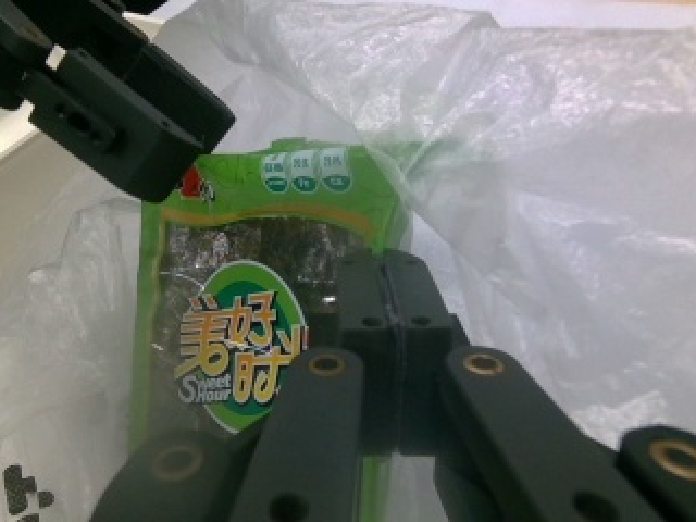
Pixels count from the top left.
Looking at this photo, is point column 429, row 312 or point column 301, row 209 farther from where the picture was taken? point column 301, row 209
Could you estimate how far point column 392, row 192 is from the camera (cm)? A rough figure will do. Just the number. 11
How far away does point column 427, row 290 sit from the point where this was shot (cm)? A rough figure will do. Just the number. 9
How much distance separates the camera from point column 238, row 322 (cm)? A rough figure will do. Just the number. 12
What's the distance from my viewpoint to point column 390, row 192 (cm)? A rough figure will do. Just the number. 11
